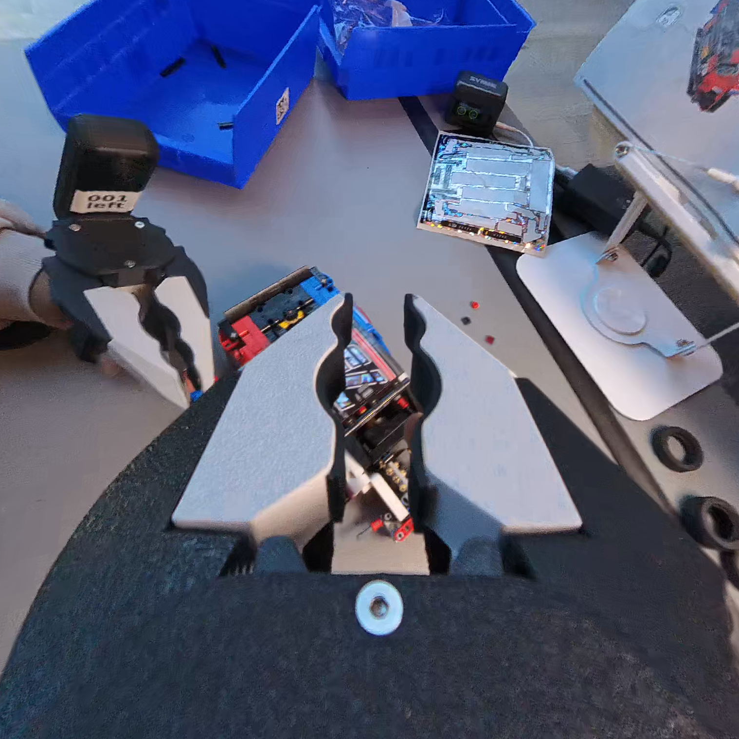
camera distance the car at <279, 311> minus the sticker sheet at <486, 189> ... -5.3 inches
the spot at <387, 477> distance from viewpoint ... 12.8 inches
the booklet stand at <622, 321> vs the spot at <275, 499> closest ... The spot at <275, 499>
